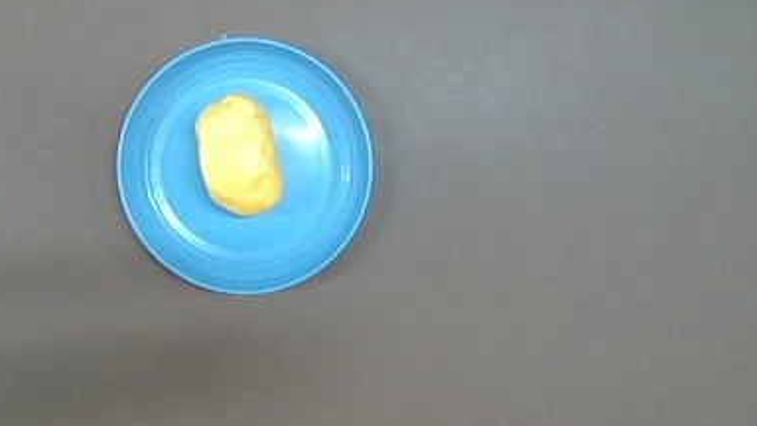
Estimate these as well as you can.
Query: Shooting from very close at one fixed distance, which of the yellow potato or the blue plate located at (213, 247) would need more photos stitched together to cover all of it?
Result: The blue plate.
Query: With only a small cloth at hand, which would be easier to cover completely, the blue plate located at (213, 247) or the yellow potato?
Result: The yellow potato.
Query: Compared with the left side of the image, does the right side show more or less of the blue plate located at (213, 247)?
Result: Less.
